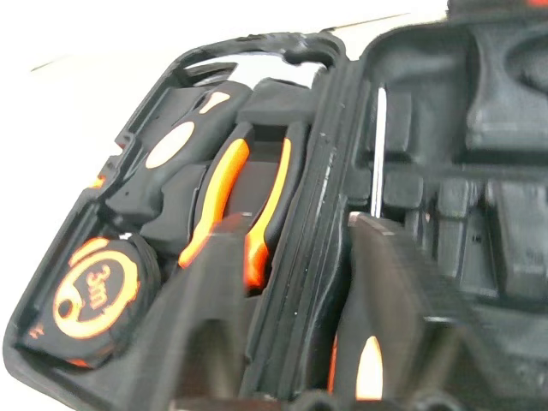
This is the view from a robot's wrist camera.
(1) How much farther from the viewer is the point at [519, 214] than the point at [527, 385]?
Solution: About 4.3 centimeters
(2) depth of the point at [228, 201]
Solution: About 17.8 centimeters
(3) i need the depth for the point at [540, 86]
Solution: About 16.2 centimeters
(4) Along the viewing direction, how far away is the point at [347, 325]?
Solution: About 12.8 centimeters
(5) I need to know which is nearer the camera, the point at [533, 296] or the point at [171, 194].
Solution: The point at [533, 296]
